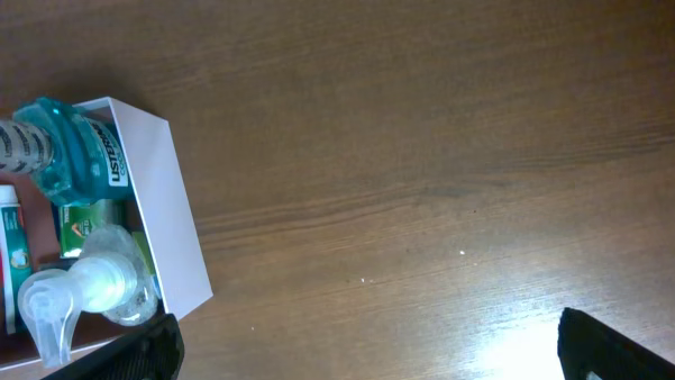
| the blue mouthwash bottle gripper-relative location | 20.1 cm to the left, 0.3 cm up, 16.5 cm forward |
